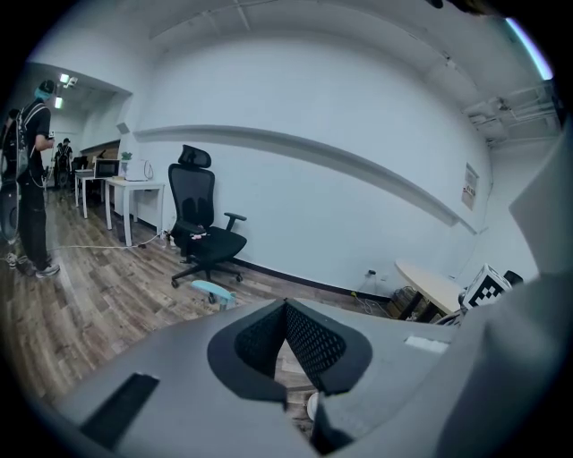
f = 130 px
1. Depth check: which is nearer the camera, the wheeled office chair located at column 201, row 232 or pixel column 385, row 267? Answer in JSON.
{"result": "wheeled office chair located at column 201, row 232"}
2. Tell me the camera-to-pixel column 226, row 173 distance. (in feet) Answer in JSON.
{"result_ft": 4.4}
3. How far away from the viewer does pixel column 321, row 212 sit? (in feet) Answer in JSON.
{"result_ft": 4.4}
